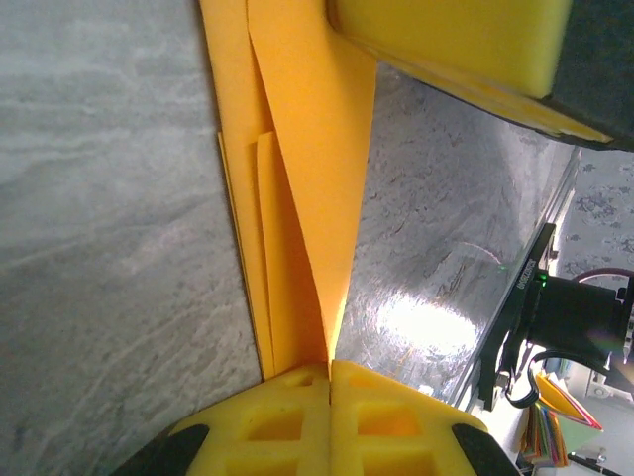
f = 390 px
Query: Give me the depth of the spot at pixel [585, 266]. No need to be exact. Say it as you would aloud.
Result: Fifty-nine centimetres.
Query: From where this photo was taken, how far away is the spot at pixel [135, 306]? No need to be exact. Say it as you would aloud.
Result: Six centimetres.
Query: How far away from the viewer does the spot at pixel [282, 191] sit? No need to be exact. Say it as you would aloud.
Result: Seven centimetres.
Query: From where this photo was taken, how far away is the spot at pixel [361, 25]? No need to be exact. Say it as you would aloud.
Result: Seven centimetres.
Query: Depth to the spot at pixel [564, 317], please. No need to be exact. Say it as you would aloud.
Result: Thirty centimetres.
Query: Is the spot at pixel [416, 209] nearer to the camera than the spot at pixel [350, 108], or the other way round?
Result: The spot at pixel [350, 108].
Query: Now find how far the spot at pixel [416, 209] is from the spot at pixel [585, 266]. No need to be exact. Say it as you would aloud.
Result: Sixty centimetres.
